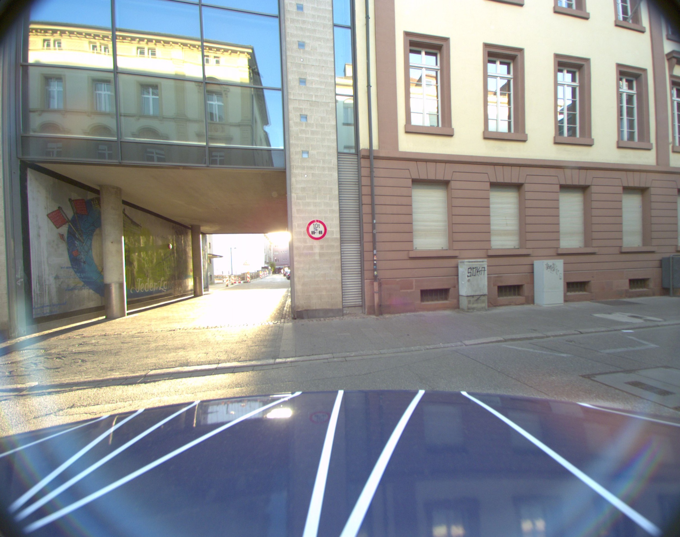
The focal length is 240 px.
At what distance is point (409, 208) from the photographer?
276 inches

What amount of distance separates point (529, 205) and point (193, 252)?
1612 centimetres

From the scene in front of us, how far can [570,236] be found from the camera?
27.5ft

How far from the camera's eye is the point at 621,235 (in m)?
8.49

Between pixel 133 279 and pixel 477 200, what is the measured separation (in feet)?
42.4

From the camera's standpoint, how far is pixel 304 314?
6567mm

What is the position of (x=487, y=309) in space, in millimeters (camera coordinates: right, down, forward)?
(4350, 1127, 7128)

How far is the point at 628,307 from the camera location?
7.82m

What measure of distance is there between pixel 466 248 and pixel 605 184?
591cm

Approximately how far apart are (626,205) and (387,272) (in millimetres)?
9715

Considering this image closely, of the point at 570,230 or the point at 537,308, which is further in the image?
the point at 570,230

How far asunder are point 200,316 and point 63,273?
362 cm

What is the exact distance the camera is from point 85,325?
7277 mm

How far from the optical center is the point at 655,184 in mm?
8776

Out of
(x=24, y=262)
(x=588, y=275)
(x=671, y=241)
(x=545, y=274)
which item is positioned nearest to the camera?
(x=24, y=262)

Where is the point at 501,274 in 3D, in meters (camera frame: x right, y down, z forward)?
(5.11, 0.10, 7.64)

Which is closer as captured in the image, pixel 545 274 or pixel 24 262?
pixel 24 262

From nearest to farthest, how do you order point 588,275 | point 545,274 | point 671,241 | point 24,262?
point 24,262 < point 545,274 < point 588,275 < point 671,241

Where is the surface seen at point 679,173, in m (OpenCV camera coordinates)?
(12.60, -3.62, 8.89)

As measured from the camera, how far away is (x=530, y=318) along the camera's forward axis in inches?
263

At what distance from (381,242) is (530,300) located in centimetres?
537

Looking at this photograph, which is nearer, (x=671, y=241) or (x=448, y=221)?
(x=448, y=221)

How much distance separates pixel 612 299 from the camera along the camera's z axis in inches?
330
